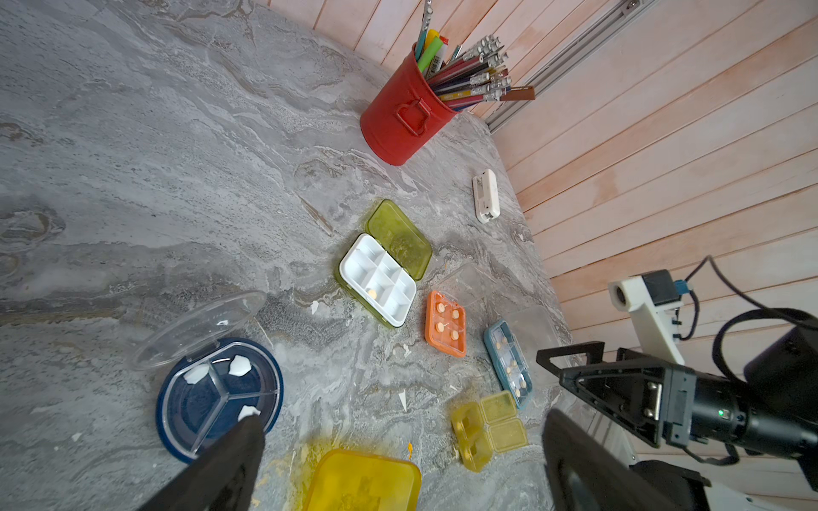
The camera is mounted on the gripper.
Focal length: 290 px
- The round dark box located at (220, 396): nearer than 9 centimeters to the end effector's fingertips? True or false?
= false
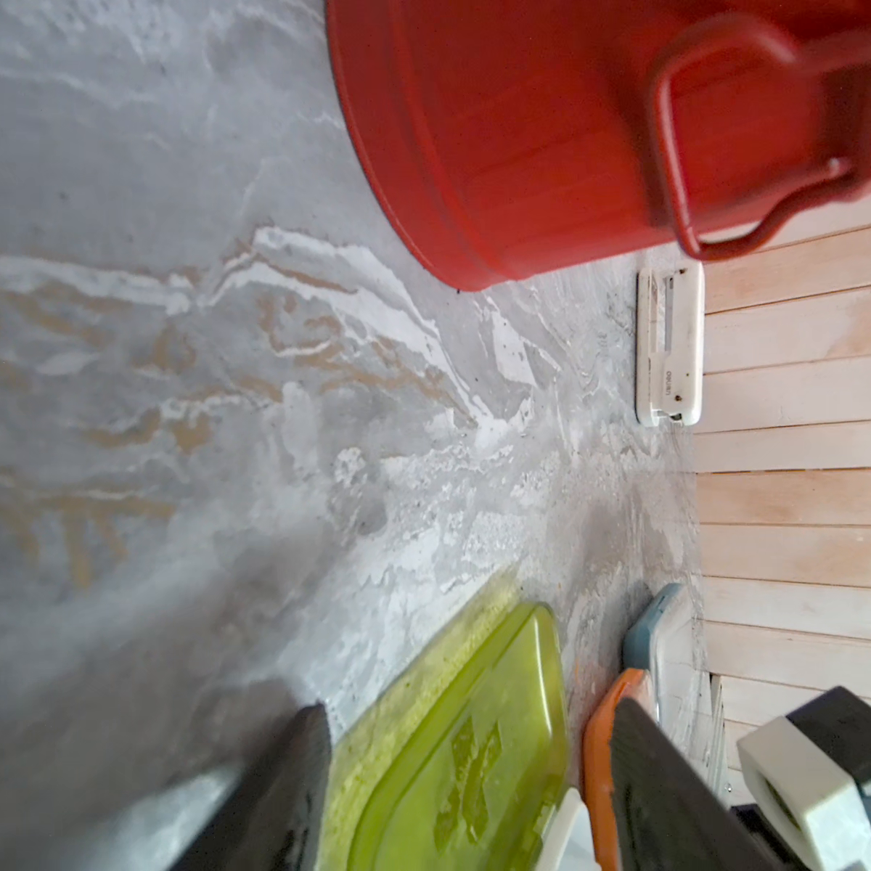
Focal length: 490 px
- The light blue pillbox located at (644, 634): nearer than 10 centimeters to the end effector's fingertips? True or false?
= false
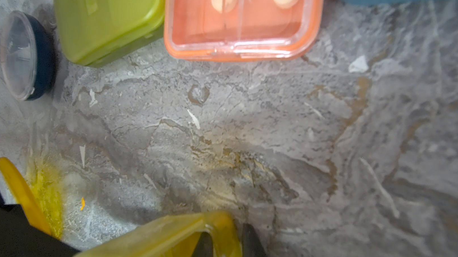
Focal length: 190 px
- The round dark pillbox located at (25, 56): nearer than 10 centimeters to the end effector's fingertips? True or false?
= false
